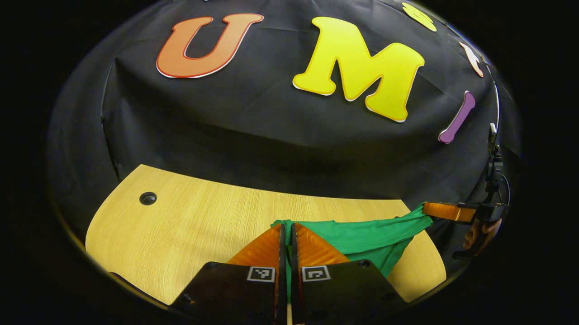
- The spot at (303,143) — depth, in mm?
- 347 mm
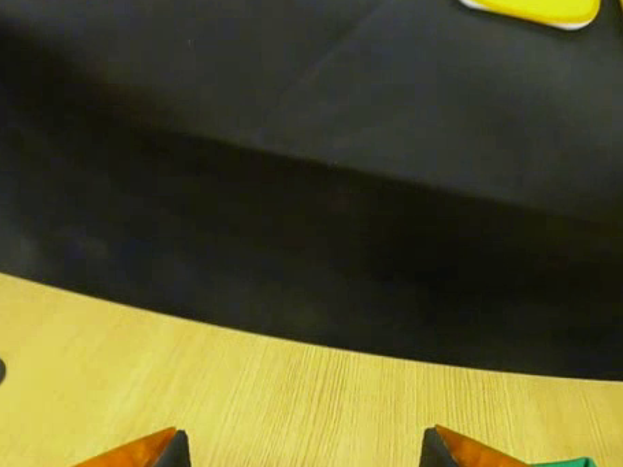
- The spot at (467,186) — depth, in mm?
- 308 mm
